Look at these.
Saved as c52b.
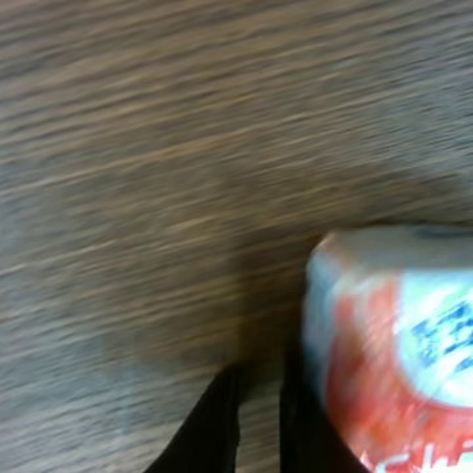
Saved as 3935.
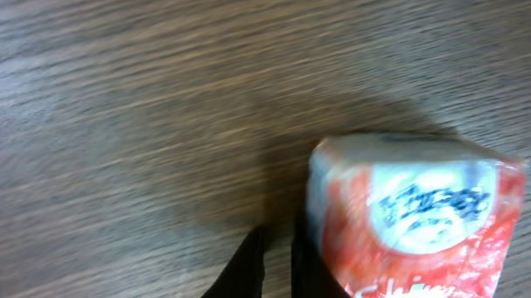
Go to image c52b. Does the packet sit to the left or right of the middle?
right
